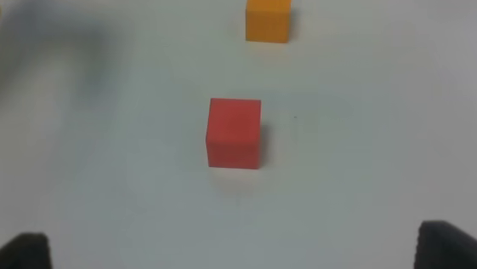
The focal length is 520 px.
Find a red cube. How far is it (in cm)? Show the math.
Position in the image: (232, 138)
Edges: (232, 167), (234, 100)
Apparent size = sqrt((234 - 232)^2 + (167 - 100)^2) = 67 px
True size ≈ 5.3 cm
Depth = focal length * true size / apparent size = 520 * 5.3 / 67 = 41.1 cm
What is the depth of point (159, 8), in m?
0.54
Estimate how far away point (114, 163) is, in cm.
41.9
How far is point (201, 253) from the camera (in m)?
0.37
